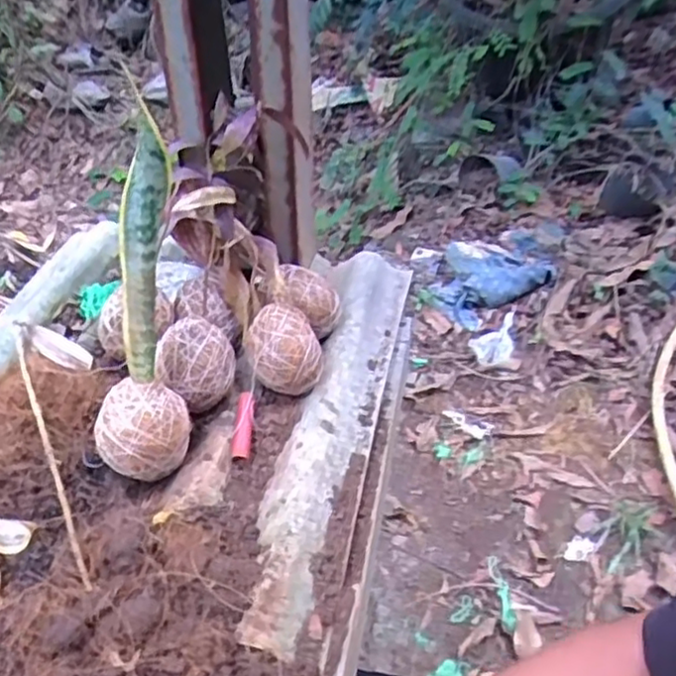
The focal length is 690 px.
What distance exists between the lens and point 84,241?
763mm

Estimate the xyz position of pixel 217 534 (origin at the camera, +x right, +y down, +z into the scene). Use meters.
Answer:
(-0.079, 0.129, 0.448)

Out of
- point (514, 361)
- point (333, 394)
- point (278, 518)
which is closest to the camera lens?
point (278, 518)

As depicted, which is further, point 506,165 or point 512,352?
point 506,165

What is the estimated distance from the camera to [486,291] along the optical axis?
1.750m

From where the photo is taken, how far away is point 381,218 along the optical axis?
88.65 inches

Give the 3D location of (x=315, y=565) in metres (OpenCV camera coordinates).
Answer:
(-0.015, 0.150, 0.451)

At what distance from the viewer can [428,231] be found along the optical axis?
2.046m

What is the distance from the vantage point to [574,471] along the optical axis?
137.8 centimetres

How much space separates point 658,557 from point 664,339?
0.600 meters

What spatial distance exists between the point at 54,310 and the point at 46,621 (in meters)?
0.340

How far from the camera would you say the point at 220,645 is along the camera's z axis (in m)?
0.390

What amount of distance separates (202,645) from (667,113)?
2351 mm

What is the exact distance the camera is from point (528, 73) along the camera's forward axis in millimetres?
2253

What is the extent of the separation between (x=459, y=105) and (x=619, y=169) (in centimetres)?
61.7

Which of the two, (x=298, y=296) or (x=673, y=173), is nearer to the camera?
(x=298, y=296)

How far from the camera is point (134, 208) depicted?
46.4 centimetres

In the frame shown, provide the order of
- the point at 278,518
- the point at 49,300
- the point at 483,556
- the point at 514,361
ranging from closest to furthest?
the point at 278,518 < the point at 49,300 < the point at 483,556 < the point at 514,361

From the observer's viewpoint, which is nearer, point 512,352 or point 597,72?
point 512,352

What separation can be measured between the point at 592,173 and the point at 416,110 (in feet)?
2.464

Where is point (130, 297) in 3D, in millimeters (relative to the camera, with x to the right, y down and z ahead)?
(-145, -28, 478)

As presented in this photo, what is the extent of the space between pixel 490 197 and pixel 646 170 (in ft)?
1.447

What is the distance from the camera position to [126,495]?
48.3 centimetres
